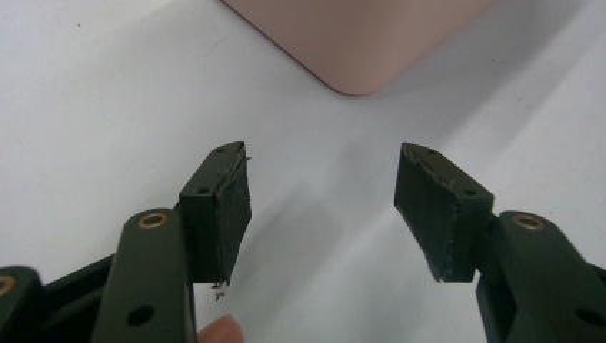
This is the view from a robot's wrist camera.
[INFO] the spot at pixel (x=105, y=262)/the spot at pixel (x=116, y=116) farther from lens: the spot at pixel (x=116, y=116)
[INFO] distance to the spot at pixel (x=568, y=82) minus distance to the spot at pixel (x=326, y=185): 3.5 centimeters
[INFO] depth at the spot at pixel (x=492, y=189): 14.0 centimeters
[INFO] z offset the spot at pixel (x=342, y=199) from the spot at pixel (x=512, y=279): 7.6 centimeters
